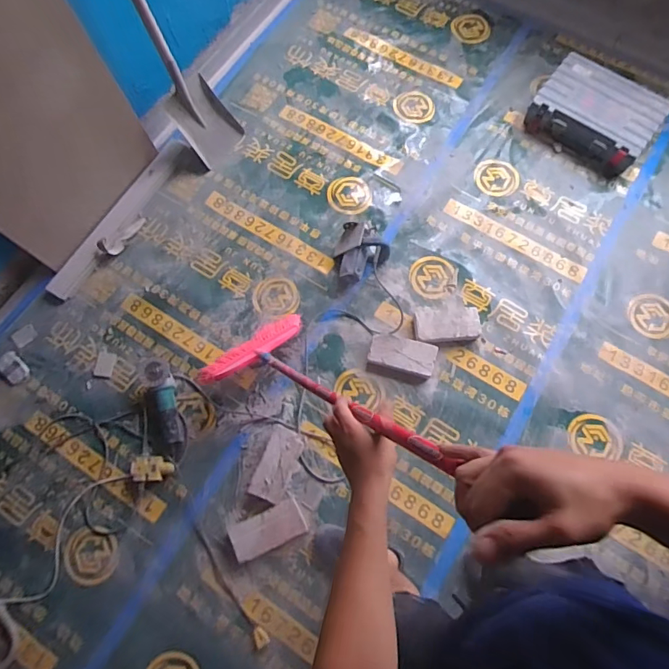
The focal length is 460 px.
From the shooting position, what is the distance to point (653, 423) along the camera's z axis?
4.763 ft

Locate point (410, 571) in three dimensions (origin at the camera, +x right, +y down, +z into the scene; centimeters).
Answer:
(22.4, 69.5, 133.9)

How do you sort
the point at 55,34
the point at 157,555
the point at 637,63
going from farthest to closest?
the point at 637,63 → the point at 55,34 → the point at 157,555

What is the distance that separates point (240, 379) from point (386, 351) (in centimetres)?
48.3

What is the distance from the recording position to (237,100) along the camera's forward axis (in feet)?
6.001

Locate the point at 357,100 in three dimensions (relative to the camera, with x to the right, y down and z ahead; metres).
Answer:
(0.091, -0.944, 1.841)

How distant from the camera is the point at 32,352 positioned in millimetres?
1548

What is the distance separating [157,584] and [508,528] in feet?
4.366

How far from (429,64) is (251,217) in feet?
3.274

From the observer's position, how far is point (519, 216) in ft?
5.454

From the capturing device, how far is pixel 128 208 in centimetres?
168.5

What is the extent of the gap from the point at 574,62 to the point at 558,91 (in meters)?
0.150

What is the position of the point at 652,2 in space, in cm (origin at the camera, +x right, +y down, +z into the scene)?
(117.0, -122.3, 167.7)

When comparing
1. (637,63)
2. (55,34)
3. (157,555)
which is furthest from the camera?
(637,63)

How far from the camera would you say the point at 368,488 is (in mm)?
563

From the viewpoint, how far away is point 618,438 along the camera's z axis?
1435 mm

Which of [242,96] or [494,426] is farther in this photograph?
[242,96]

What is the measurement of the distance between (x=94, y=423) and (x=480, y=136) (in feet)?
5.679

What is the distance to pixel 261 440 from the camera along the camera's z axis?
1459 mm

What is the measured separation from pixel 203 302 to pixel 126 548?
2.635 ft

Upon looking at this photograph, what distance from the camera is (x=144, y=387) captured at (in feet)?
4.890

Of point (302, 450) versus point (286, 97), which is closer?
point (302, 450)

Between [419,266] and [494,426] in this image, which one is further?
[419,266]
